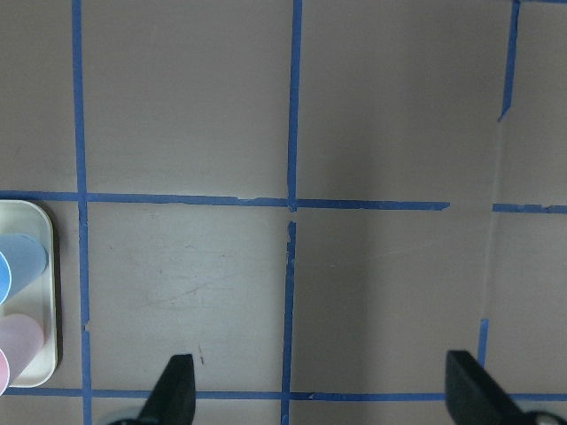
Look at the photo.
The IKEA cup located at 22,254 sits 15.0 in from the gripper's fingertips.
